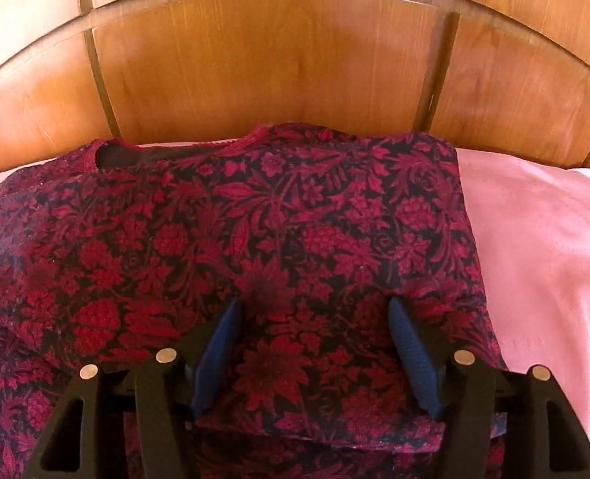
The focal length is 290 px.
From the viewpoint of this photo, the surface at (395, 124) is thirty-two centimetres away.
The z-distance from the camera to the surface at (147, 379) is seven centimetres.
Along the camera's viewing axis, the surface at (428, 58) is twenty-four centimetres out.
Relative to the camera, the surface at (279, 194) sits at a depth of fifteen centimetres.
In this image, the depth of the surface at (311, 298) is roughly thirteen centimetres.
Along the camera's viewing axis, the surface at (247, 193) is fifteen centimetres out.
